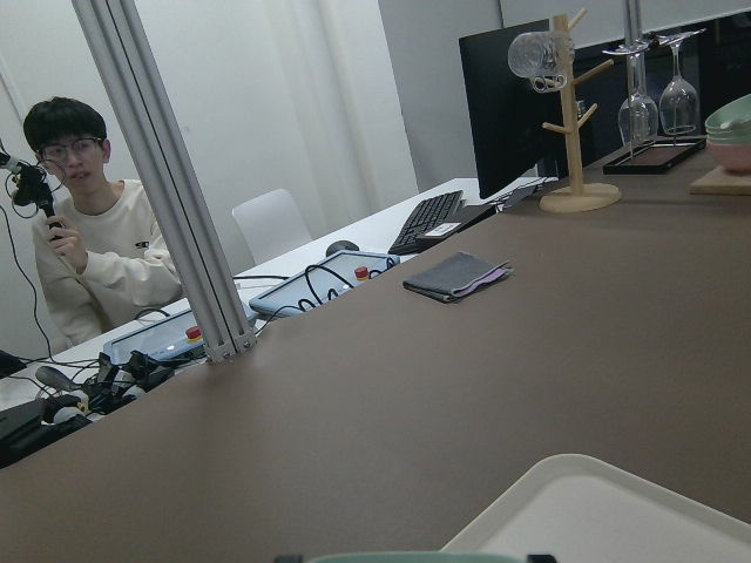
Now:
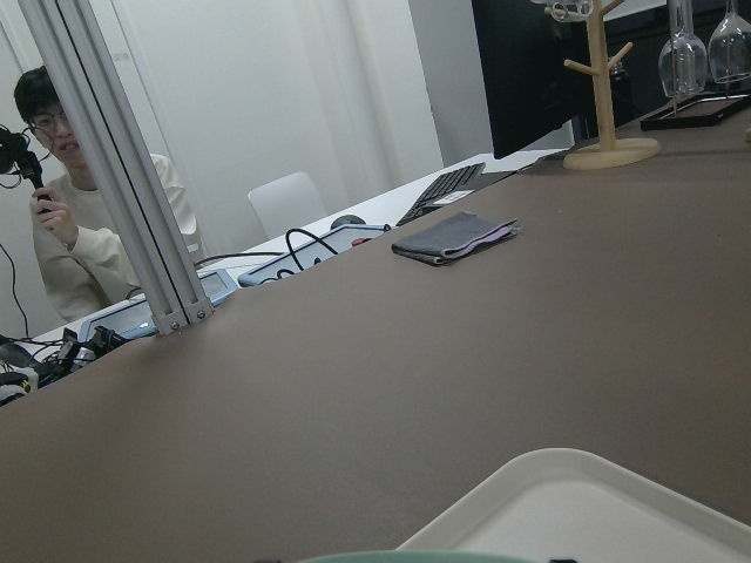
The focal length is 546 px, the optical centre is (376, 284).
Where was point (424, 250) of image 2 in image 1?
[434, 288]
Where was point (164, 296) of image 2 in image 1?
[217, 329]
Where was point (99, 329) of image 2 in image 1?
[134, 353]
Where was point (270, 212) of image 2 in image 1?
[255, 231]
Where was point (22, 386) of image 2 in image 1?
[78, 407]
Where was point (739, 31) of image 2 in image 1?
[684, 92]
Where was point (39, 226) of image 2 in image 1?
[43, 249]
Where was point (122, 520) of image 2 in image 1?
[244, 516]
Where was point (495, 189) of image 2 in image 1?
[483, 227]
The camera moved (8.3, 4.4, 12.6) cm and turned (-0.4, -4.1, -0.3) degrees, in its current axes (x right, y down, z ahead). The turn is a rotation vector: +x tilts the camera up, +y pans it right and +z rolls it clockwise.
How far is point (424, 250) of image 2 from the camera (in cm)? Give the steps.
Same point in image 1: (434, 288)
Lens distortion: small
Corrected for the turn = (434, 288) rotated by (0.4, 4.1, 0.3) degrees = (474, 285)
Disparity in x = 474 − 424 = 50 px
Pixels from centre = 474 − 376 = 98 px
Depth = (focal length × move right − pixels from centre × move ahead) ÷ disparity = (546 × 8.3 − 98 × 12.6) ÷ 50 = (4531.8 − 1234.8) ÷ 50 = 3297 ÷ 50 = 65.9 cm
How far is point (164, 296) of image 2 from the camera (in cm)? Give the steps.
Same point in image 1: (217, 329)
Lens distortion: small
Corrected for the turn = (217, 329) rotated by (0.4, 4.1, 0.3) degrees = (258, 324)
Disparity in x = 258 − 164 = 94 px
Pixels from centre = 258 − 376 = -118 px
Depth = (focal length × move right − pixels from centre × move ahead) ÷ disparity = (546 × 8.3 − (-118) × 12.6) ÷ 94 = (4531.8 − (-1486.8)) ÷ 94 = 6018.6 ÷ 94 = 64.0 cm
